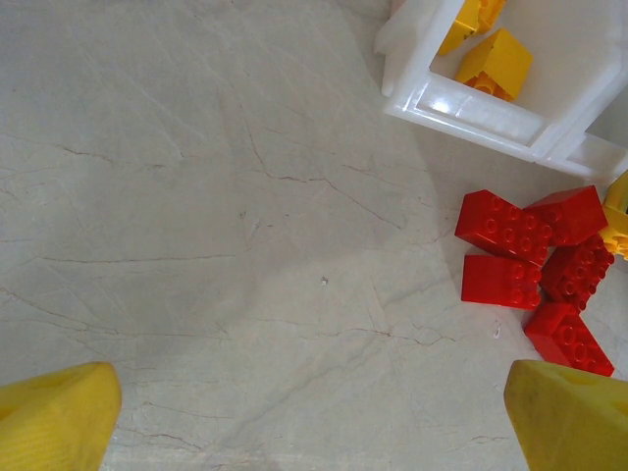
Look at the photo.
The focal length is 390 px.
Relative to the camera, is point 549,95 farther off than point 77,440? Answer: Yep.
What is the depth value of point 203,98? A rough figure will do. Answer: 211mm.
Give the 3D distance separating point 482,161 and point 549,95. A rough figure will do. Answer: 57mm.
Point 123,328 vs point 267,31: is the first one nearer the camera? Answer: Yep.
